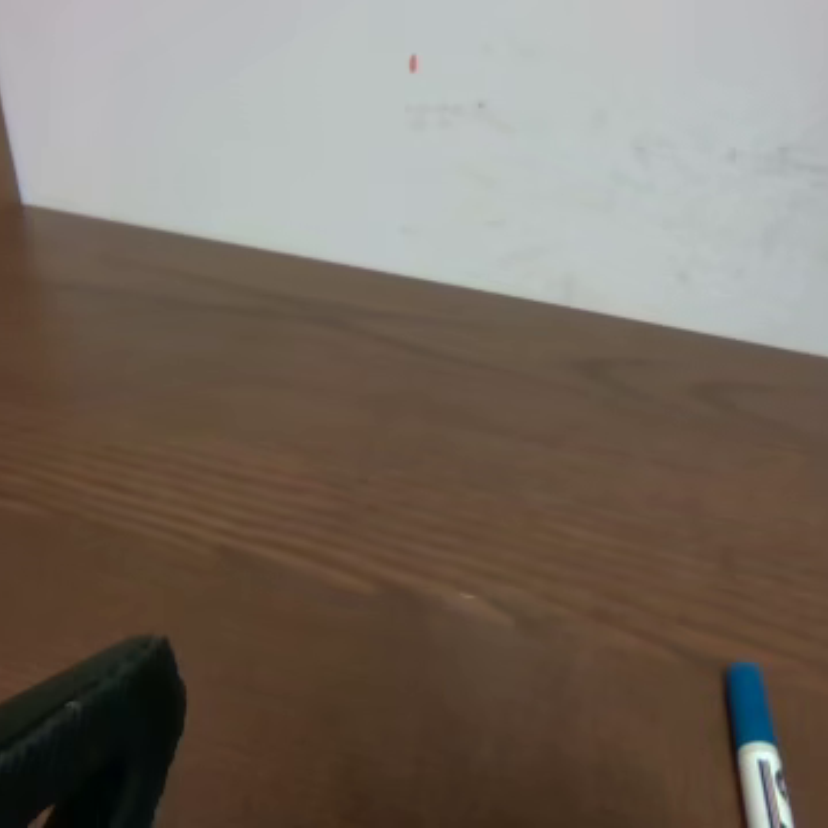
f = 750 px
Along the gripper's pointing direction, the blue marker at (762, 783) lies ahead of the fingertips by 4.1 inches.
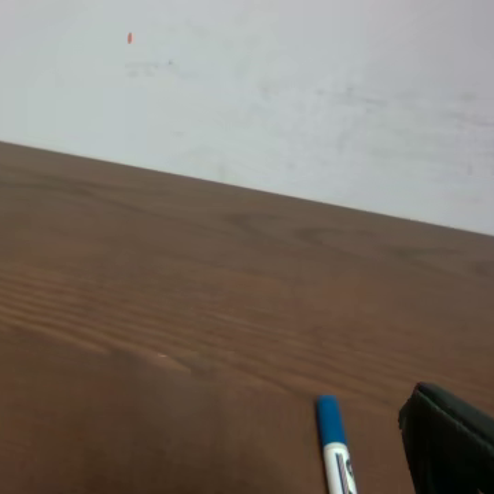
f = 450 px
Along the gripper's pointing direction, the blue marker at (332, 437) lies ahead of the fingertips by 4.9 inches.
